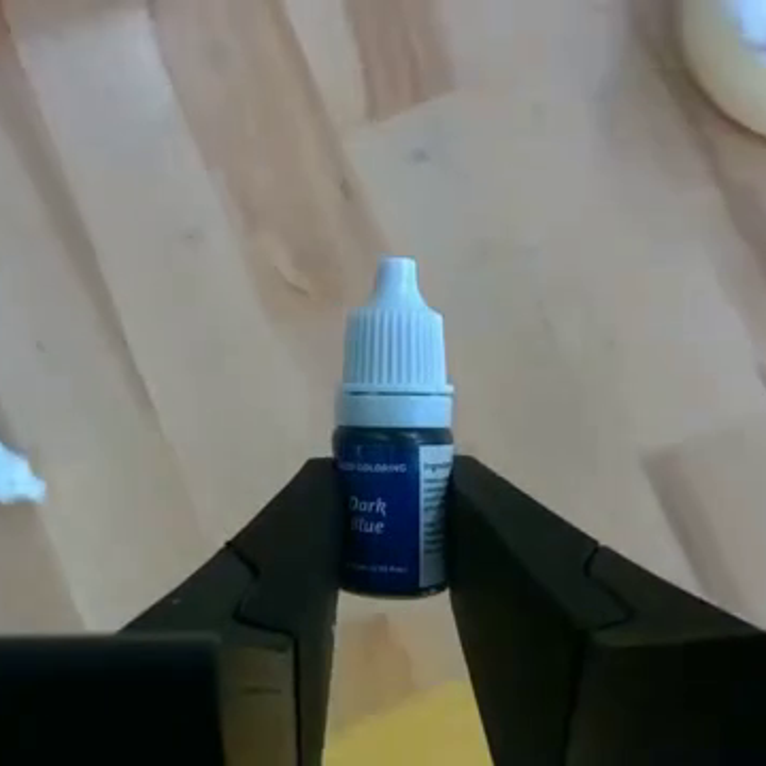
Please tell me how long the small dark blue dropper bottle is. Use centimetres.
4.8
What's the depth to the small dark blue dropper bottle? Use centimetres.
9.4
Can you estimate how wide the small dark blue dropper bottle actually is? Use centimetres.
1.6
